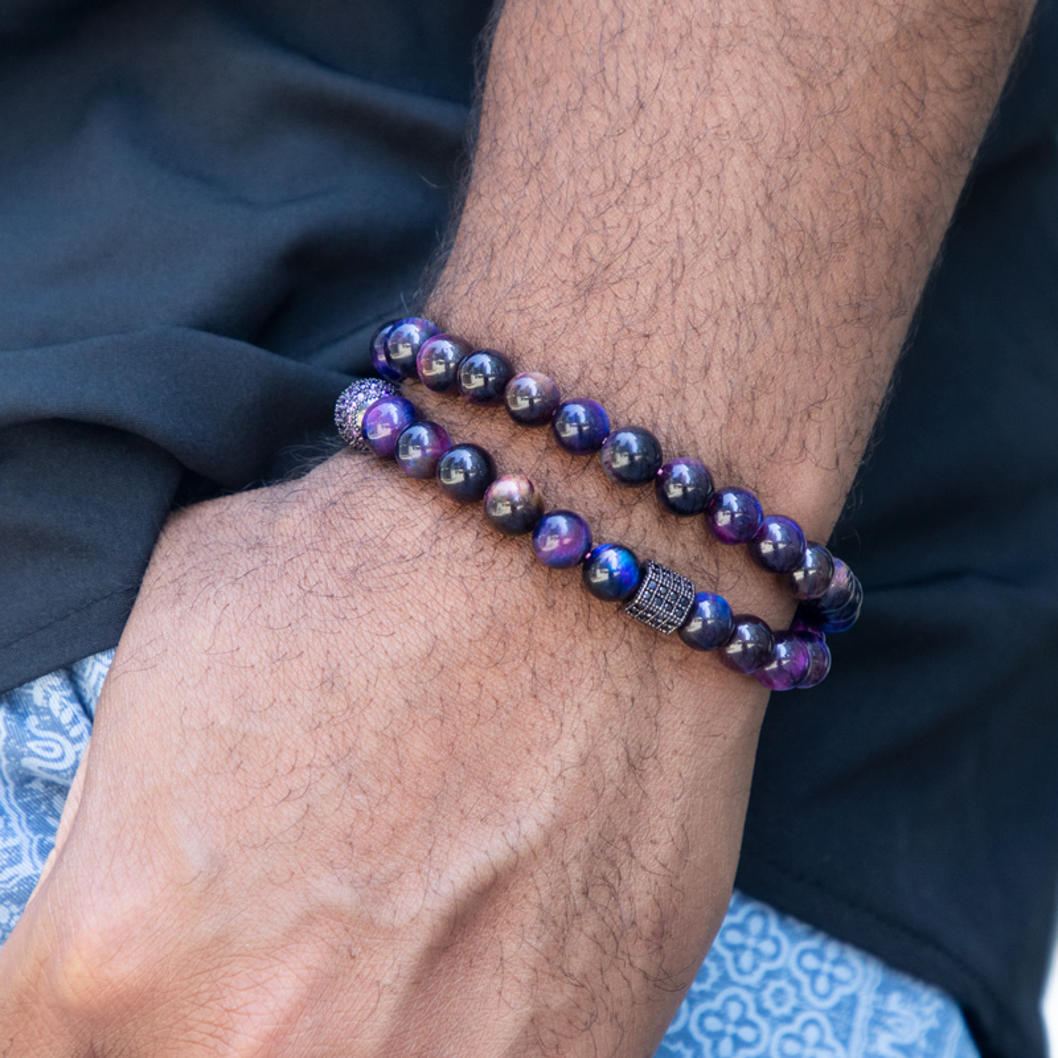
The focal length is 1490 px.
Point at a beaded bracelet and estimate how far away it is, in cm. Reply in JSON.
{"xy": [573, 542], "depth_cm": 19.6}
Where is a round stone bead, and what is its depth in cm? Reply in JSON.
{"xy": [747, 646], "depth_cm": 20.2}
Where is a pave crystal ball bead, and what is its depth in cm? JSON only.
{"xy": [357, 409], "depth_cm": 21.2}
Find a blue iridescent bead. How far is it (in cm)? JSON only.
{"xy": [381, 353], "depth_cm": 21.3}
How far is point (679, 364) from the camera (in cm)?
20.3
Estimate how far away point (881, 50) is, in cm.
20.4
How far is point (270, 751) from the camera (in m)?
0.194
